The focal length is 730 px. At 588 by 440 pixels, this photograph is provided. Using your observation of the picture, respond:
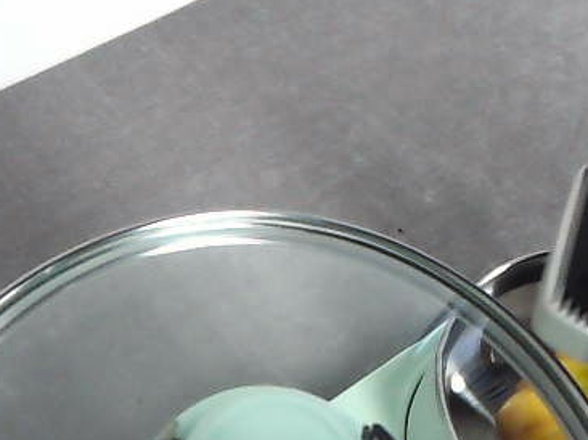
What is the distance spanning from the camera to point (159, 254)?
173 millimetres

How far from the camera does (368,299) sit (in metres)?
0.50

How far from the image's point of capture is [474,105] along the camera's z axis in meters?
0.62

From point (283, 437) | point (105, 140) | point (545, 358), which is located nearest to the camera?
point (283, 437)

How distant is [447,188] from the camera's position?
56.7 cm

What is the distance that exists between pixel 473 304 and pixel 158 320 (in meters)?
0.34

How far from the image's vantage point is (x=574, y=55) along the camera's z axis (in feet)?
2.17

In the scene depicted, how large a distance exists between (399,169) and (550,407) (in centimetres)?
42.5

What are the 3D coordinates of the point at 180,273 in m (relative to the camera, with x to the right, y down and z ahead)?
(-0.079, 0.037, 0.504)

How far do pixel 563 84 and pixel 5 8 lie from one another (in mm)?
450

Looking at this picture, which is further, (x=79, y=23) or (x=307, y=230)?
(x=79, y=23)

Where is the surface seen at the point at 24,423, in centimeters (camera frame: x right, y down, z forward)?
(-16.6, 12.5, 43.9)

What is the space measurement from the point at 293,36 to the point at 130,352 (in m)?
0.32

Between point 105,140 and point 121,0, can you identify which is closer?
point 105,140

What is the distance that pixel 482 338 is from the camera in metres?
0.17

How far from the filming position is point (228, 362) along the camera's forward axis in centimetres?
47.1

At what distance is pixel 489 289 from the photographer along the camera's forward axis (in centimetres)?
34.6

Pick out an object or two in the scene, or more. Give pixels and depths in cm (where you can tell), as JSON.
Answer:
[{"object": "pumpkin", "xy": [537, 439]}, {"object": "lid", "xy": [69, 378], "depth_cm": 45.8}]
